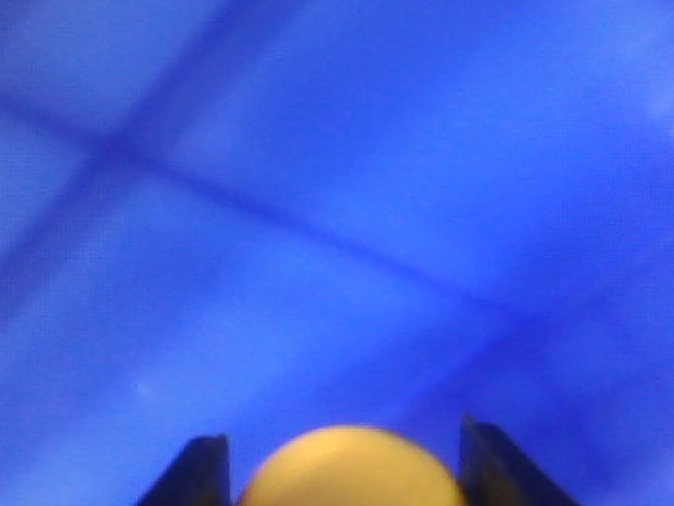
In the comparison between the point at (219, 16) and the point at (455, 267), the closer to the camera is the point at (219, 16).
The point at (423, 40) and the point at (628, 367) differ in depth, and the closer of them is the point at (423, 40).
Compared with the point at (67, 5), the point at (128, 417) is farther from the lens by 7 centimeters.
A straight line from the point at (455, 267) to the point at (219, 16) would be 8 centimeters long.
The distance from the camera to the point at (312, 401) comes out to 19 centimeters.
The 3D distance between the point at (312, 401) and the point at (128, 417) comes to 5 centimeters.
